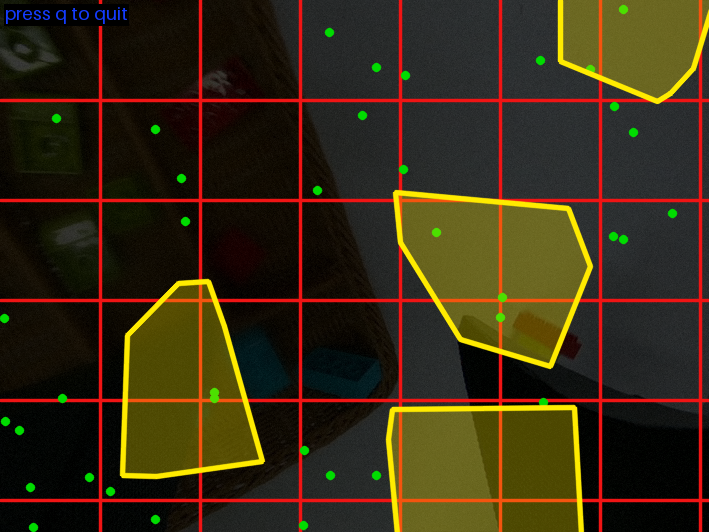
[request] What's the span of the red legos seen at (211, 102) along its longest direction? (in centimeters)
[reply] 6.4cm.
